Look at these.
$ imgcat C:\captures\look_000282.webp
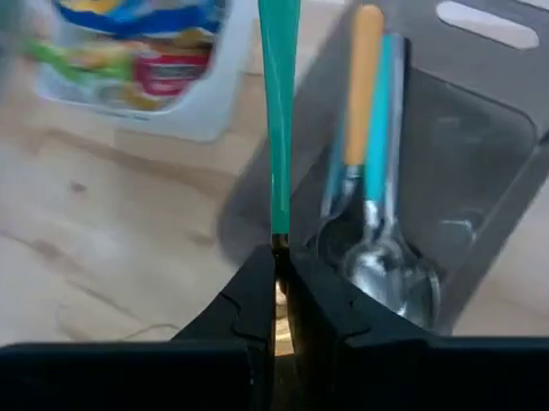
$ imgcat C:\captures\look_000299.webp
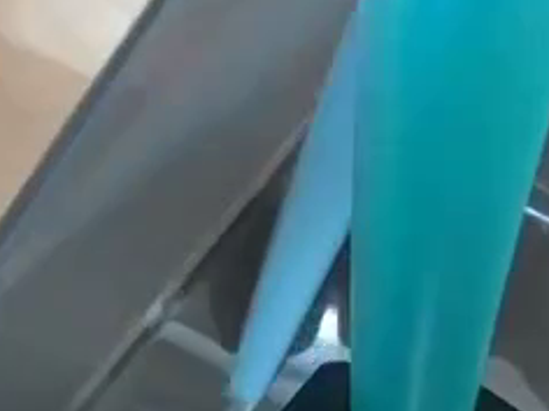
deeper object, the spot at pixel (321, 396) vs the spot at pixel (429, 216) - the spot at pixel (321, 396)
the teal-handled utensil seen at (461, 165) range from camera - 6.0 cm
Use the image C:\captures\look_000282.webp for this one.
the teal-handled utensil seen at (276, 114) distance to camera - 9.5 cm
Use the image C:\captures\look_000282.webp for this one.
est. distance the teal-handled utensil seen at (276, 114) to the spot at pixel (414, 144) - 20.8 cm
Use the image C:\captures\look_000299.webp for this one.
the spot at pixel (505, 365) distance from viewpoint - 15.6 cm
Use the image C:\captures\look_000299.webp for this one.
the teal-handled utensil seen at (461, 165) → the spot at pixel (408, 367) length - 2.2 cm
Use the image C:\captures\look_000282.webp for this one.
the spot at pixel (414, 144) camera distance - 27.6 cm
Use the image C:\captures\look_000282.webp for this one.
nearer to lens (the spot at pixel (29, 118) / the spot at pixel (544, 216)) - the spot at pixel (544, 216)
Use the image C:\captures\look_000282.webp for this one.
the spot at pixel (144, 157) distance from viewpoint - 33.7 cm
